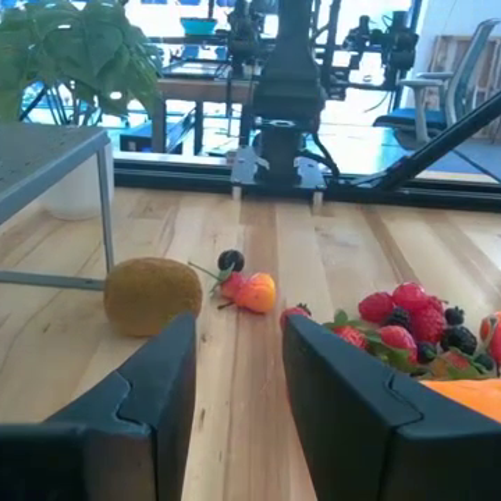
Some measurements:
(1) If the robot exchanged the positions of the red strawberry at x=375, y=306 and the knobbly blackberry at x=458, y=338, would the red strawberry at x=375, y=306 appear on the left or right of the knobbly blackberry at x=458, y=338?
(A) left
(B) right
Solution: B
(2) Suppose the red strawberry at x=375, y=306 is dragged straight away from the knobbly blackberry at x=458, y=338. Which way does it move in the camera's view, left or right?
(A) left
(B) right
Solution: A
